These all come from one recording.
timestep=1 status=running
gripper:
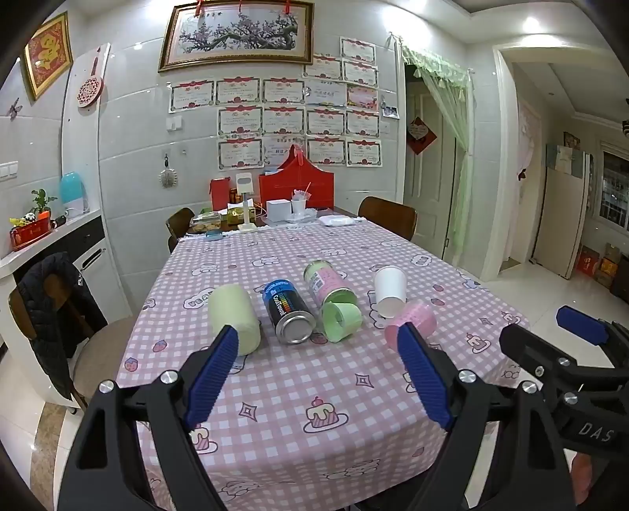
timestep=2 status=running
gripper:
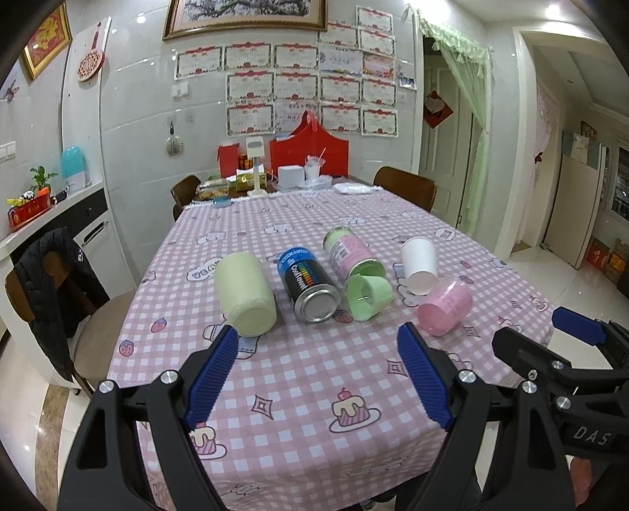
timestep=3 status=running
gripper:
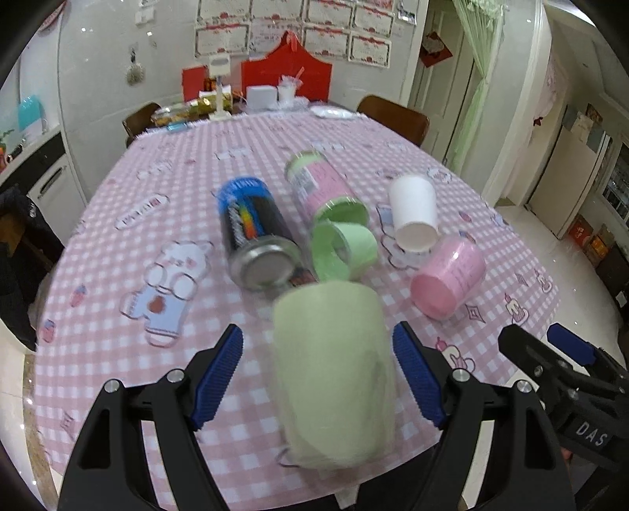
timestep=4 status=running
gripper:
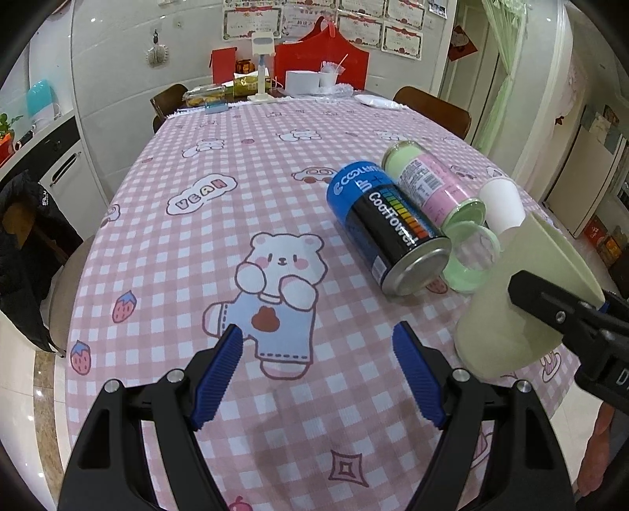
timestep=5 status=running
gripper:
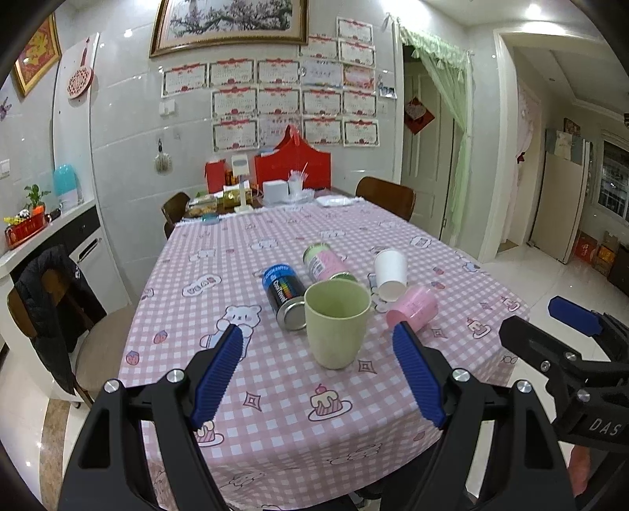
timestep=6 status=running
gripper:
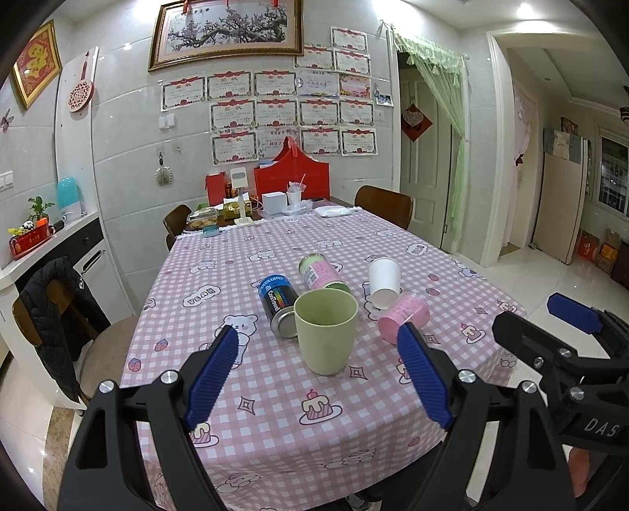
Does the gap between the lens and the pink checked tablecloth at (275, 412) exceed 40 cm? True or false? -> false
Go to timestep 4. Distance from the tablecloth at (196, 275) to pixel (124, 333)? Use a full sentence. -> Measured in 3D, the distance from pixel (124, 333) to the tablecloth at (196, 275) is 8.3 cm.
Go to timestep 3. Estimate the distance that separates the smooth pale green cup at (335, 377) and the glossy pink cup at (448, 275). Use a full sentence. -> Measured point to point, the smooth pale green cup at (335, 377) and the glossy pink cup at (448, 275) are 14.3 cm apart.
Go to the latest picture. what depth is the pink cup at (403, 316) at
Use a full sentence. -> The camera sees the pink cup at (403, 316) at a depth of 34.1 cm.
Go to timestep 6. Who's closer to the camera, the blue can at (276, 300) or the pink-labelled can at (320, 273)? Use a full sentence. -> Comparing the blue can at (276, 300) with the pink-labelled can at (320, 273), the nearer to the camera is the blue can.
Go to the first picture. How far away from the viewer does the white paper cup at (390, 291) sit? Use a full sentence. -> The white paper cup at (390, 291) is at a depth of 42.1 cm.
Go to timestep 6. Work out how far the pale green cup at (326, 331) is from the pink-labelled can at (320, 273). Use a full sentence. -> The straight-line distance between the pale green cup at (326, 331) and the pink-labelled can at (320, 273) is 19.0 cm.
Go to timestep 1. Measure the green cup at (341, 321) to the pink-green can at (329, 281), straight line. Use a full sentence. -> The green cup at (341, 321) and the pink-green can at (329, 281) are 8.7 cm apart.
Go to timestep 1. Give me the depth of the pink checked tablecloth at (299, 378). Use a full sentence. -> The camera sees the pink checked tablecloth at (299, 378) at a depth of 30.7 cm.
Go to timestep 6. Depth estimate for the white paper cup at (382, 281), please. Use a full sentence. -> Seen from the camera, the white paper cup at (382, 281) lies at a depth of 43.3 cm.
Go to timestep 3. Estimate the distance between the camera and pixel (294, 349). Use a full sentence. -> Judging by eye, pixel (294, 349) is 12.6 cm from the camera.
